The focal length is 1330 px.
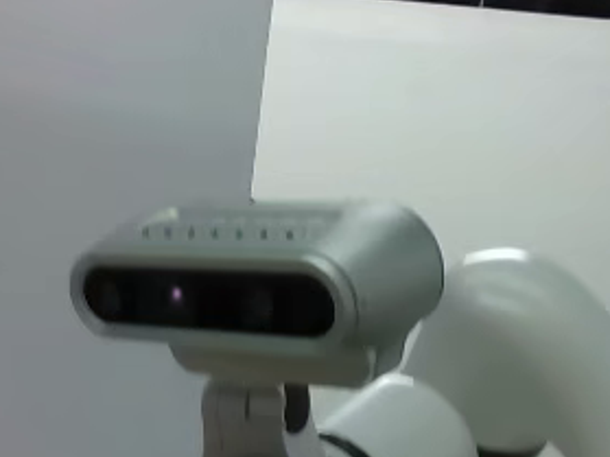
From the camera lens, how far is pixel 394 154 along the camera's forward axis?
10.459 feet

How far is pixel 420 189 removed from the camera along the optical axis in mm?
3157

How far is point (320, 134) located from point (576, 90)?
650 millimetres

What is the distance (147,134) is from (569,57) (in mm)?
2688

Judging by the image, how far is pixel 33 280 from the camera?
766 millimetres

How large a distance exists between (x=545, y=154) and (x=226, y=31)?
2489 millimetres

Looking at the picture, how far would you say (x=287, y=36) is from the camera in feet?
10.802

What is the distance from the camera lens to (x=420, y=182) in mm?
3165

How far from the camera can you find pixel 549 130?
326.9 centimetres

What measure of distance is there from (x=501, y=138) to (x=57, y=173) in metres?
2.537

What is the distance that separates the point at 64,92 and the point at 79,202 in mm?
72

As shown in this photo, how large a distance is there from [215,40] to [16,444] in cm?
27.7

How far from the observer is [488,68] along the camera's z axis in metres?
3.320

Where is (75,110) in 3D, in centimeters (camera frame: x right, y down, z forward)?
(-13.9, -7.2, 80.4)

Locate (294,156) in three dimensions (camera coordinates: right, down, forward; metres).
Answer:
(-0.026, -0.171, 3.153)

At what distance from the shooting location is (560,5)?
4546mm

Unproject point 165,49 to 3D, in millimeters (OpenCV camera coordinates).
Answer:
(-86, -111, 824)

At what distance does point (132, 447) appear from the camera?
741 mm
